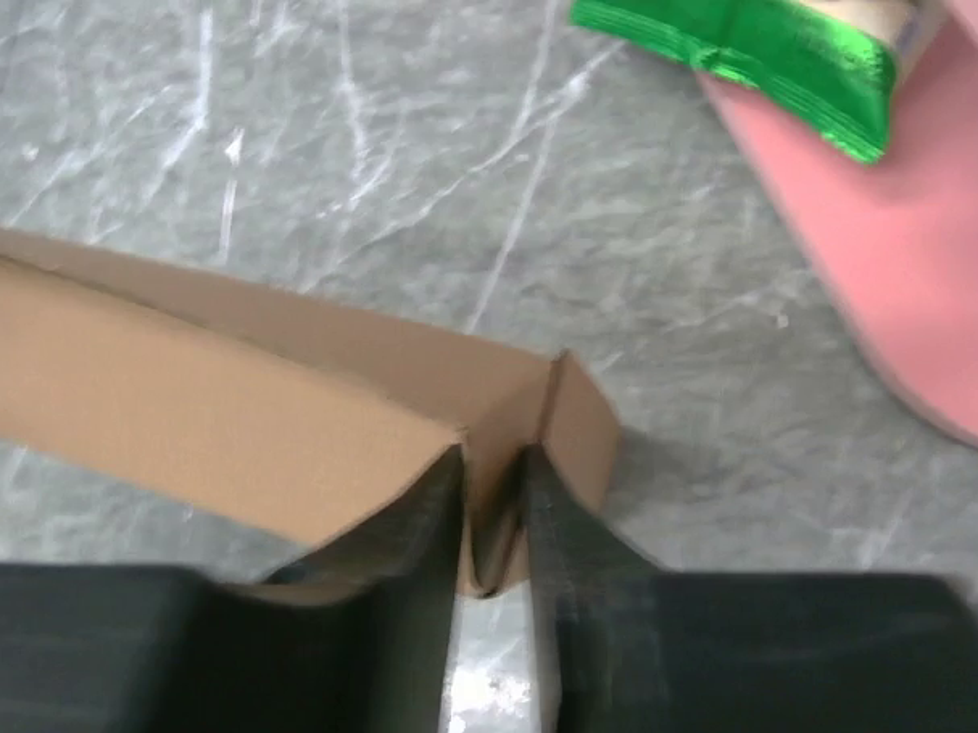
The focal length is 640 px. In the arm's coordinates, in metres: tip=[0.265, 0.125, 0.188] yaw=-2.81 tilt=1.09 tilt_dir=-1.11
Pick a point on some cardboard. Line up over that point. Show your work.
Cardboard: pixel (282, 411)
Going straight down, the gripper lands at: (491, 462)
Gap right in the picture ≈ -0.052 m
Gap up in the picture ≈ 0.013 m
Picture right, in the arm's axes = (cos(yaw), sin(yaw)) = (cos(-2.81), sin(-2.81)) = (-0.946, -0.326)
Picture up, in the arm's axes = (-sin(yaw), cos(yaw)) = (0.326, -0.946)
Move = gap right × picture right + gap up × picture up = -0.052 × (-0.946, -0.326) + 0.013 × (0.326, -0.946) = (0.053, 0.005) m
Goal = tip + move = (0.265, 0.125) + (0.053, 0.005) = (0.318, 0.130) m
Distance to move = √(0.053² + 0.005²) = 0.053 m
Lined up already (within 0.02 m)? 0.053 ≥ 0.02, so no
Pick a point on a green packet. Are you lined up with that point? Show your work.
Green packet: pixel (830, 60)
Going straight down, the gripper lands at: (491, 462)
Gap right in the picture ≈ 0.112 m
Gap up in the picture ≈ 0.171 m
Picture right, in the arm's axes = (cos(yaw), sin(yaw)) = (cos(-2.81), sin(-2.81)) = (-0.946, -0.326)
Picture up, in the arm's axes = (-sin(yaw), cos(yaw)) = (0.326, -0.946)
Move = gap right × picture right + gap up × picture up = 0.112 × (-0.946, -0.326) + 0.171 × (0.326, -0.946) = (-0.050, -0.198) m
Goal = tip + move = (0.265, 0.125) + (-0.050, -0.198) = (0.215, -0.073) m
Distance to move = √((-0.050)² + (-0.198)²) = 0.204 m
Lined up (within 0.02 m)? 0.204 ≥ 0.02, so no
